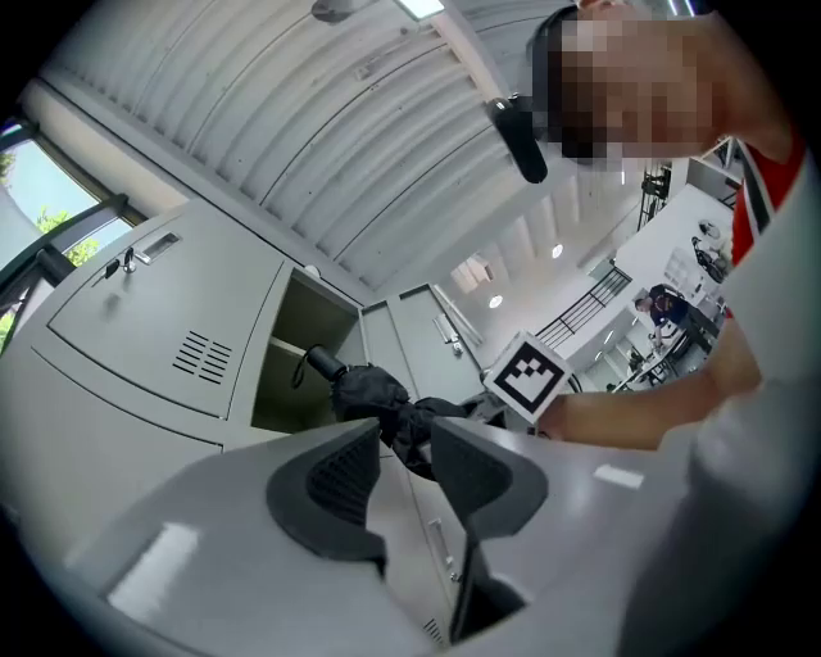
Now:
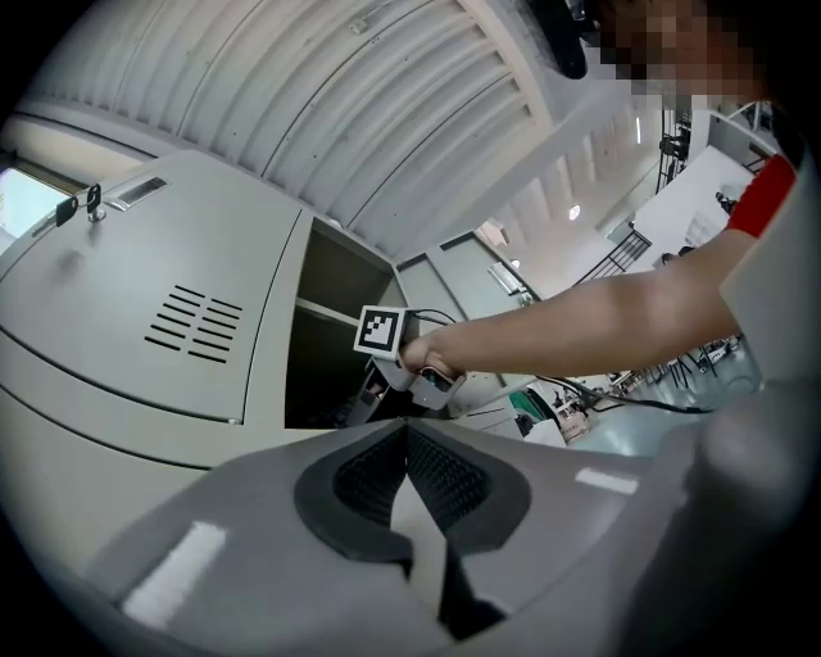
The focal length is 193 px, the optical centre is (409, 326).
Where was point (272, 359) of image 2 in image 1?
[248, 384]
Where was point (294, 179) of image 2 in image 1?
[290, 211]
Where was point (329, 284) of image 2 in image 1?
[301, 325]
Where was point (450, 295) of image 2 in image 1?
[398, 342]
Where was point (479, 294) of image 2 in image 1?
[421, 342]
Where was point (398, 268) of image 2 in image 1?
[362, 312]
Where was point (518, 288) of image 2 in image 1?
[452, 338]
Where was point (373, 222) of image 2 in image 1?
[360, 256]
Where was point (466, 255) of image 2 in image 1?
[418, 306]
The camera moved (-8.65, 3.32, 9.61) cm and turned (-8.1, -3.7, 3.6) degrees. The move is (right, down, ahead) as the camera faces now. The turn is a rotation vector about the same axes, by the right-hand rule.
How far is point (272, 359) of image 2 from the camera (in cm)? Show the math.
Match in image 1: (248, 384)
Lens distortion: too large to triangulate
Depth ≈ 14.3 cm
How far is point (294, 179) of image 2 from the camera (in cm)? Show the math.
Match in image 1: (290, 211)
Lens distortion: too large to triangulate
Depth ≈ 99.5 cm
